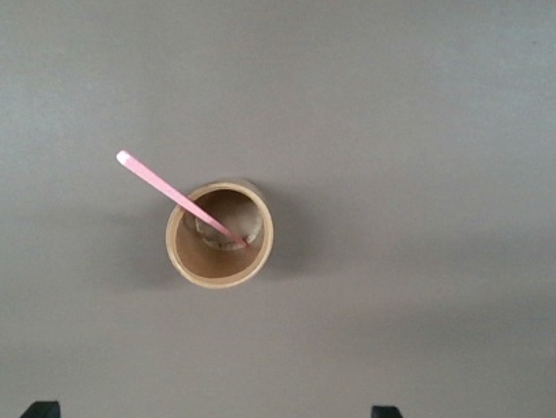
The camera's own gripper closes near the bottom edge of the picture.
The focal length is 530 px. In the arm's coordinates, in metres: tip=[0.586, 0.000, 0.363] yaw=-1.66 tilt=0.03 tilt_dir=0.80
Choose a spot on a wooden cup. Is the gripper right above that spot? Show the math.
Wooden cup: at (220, 252)
Where the gripper would land: (244, 270)
Gap right in the image ≈ -0.025 m
Gap up in the image ≈ -0.001 m
Image right, in the arm's axes = (cos(yaw), sin(yaw)) = (cos(-1.66), sin(-1.66)) = (-0.089, -0.996)
Image up, in the arm's axes = (-sin(yaw), cos(yaw)) = (0.996, -0.089)
Move = gap right × image right + gap up × image up = -0.025 × (-0.089, -0.996) + (-0.001) × (0.996, -0.089) = (0.001, 0.025) m
New position = tip + move = (0.586, 0.000) + (0.001, 0.025) = (0.587, 0.025) m
Distance to move = √(0.001² + 0.025²) = 0.025 m
Lined up (within 0.02 m)? 0.025 ≥ 0.02, so no
